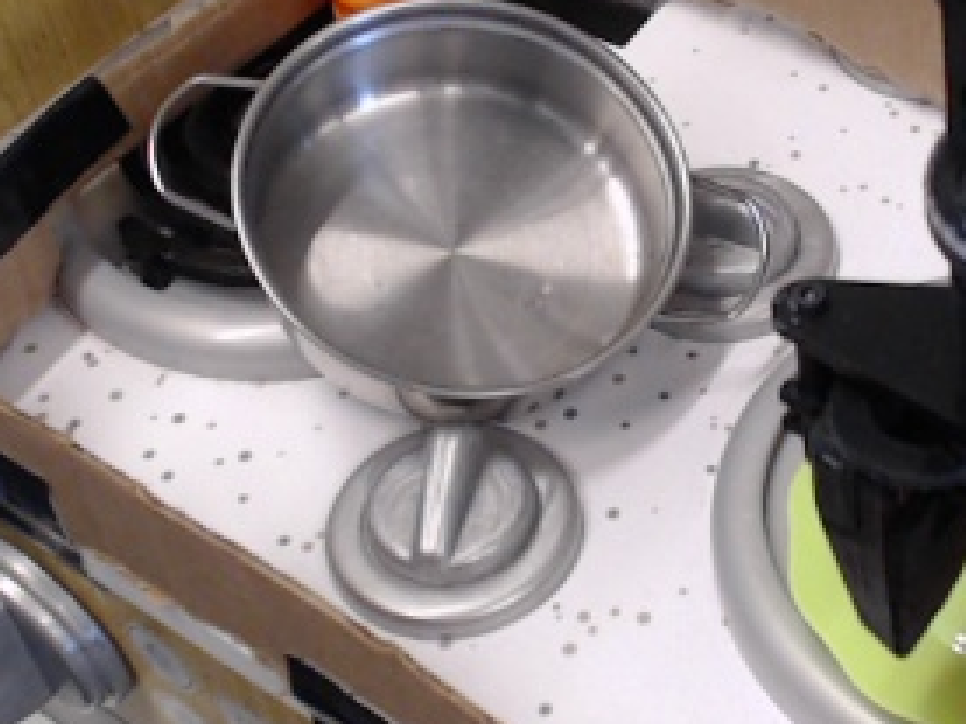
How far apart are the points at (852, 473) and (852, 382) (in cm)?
1.4
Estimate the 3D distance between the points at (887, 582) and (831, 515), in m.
0.01
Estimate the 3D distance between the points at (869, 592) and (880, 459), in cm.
3.1
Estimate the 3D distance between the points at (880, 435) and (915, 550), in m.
0.03
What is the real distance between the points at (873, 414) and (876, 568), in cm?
2.8
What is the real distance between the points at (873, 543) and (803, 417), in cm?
2.3
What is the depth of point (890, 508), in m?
0.34
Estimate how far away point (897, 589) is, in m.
0.35
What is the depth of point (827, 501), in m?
0.34
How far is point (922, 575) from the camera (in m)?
0.36
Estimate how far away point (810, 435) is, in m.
0.33
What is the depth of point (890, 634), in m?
0.36
